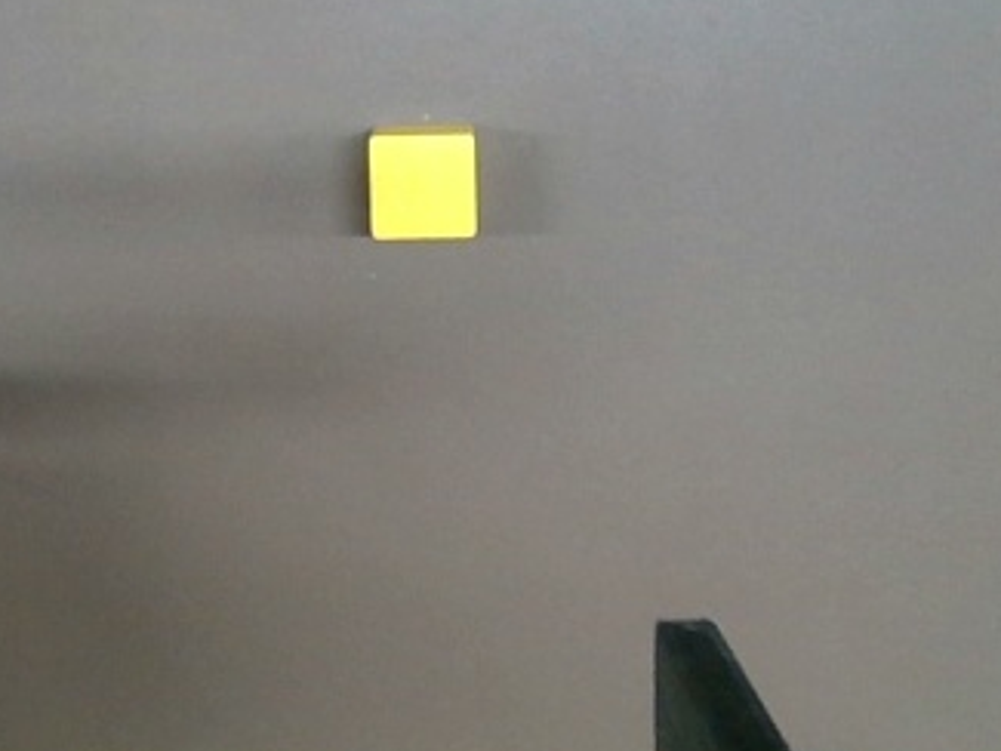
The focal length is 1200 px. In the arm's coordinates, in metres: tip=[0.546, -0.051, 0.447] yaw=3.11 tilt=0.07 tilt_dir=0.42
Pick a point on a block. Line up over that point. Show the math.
Block: pixel (423, 186)
Going straight down, the gripper lands at: (407, 210)
Gap right in the picture ~ 0.008 m
Gap up in the picture ~ 0.011 m
Picture right, in the arm's axes = (cos(yaw), sin(yaw)) = (cos(3.11), sin(3.11)) = (-1.000, 0.032)
Picture up, in the arm's axes = (-sin(yaw), cos(yaw)) = (-0.032, -1.000)
Move = gap right * picture right + gap up * picture up = 0.008 * (-1.000, 0.032) + 0.011 * (-0.032, -1.000) = (-0.008, -0.011) m
Goal = tip + move = (0.546, -0.051) + (-0.008, -0.011) = (0.538, -0.062) m
Distance to move = sqrt((-0.008)**2 + (-0.011)**2) = 0.014 m
Already lined up (within 0.02 m)? 0.014 < 0.02, so yes
